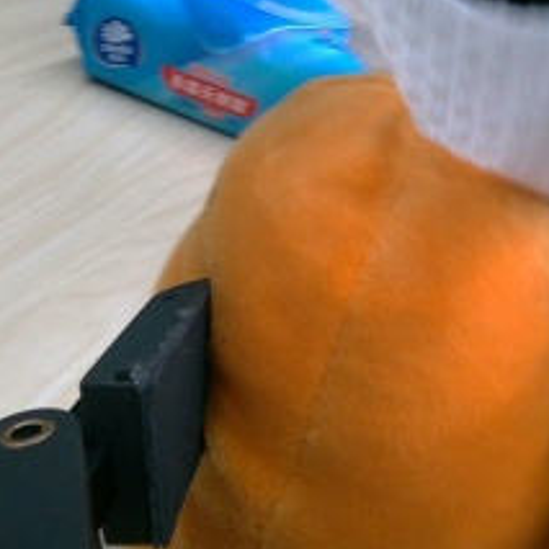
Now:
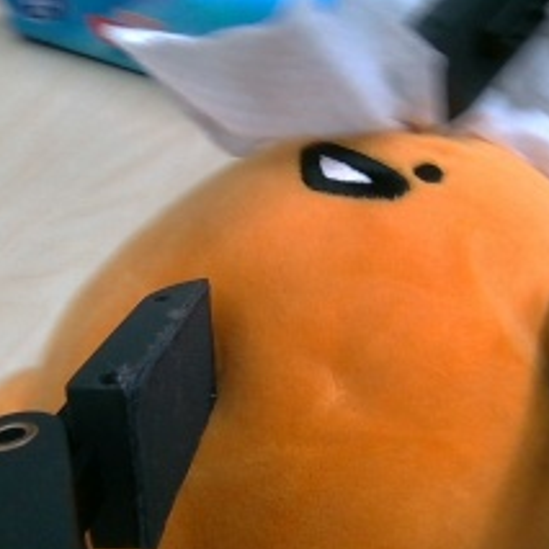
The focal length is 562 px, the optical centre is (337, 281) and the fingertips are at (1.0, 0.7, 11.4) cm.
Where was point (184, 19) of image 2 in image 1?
[253, 77]
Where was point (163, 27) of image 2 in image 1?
[233, 83]
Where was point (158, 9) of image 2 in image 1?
[229, 65]
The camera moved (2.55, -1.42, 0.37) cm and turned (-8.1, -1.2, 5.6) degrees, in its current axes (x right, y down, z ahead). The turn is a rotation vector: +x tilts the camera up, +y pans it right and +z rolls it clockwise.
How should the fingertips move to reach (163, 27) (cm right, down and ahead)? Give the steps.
In image 1: (233, 83)
Lens distortion: small
With the camera's turn undone = (233, 83) rotated by (8.1, 1.2, -5.6) degrees = (215, 1)
Shift in x = 215 - 163 = 52 px
Pixels from centre = 215 - 337 = -122 px
Depth = (focal length * move right - pixels from centre * move ahead) / shift = (562 * 2.55 - (-122) * 0.37) / 52 = (1433.1 - (-45.14)) / 52 = 1478.24 / 52 = 28.4 cm
Right of the camera = (x - centre x) * depth / focal length = (163 - 337) * 28.4 / 562 = -8.8 cm
Down from the camera = (y - centre y) * depth / focal length = (27 - 281) * 28.4 / 562 = -12.8 cm
Offset = (right, down, depth) - fingertips = (-8.8, -12.8, 28.4) - (1.0, 0.7, 11.4) = (-9.8, -13.5, 17.0) cm
Is that point where the fingertips would close? no
